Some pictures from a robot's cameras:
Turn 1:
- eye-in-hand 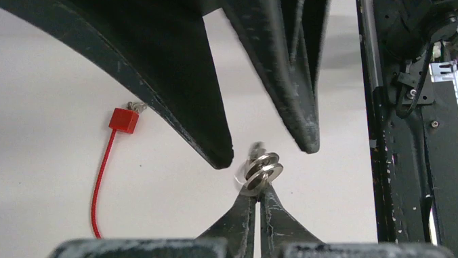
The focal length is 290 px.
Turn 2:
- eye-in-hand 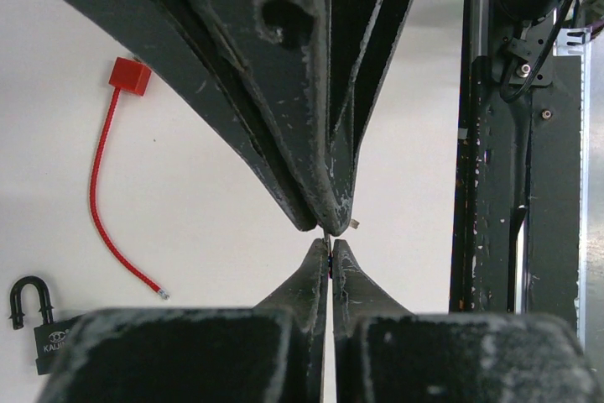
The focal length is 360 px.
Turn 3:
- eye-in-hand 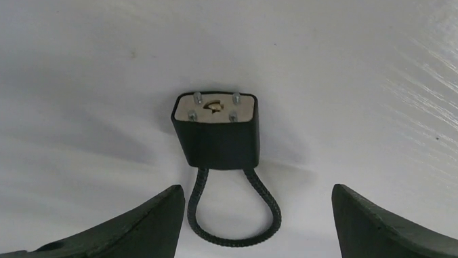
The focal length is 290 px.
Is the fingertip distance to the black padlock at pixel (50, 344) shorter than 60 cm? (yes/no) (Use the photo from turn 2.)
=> Yes
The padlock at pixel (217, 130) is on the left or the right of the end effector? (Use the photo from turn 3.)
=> Left
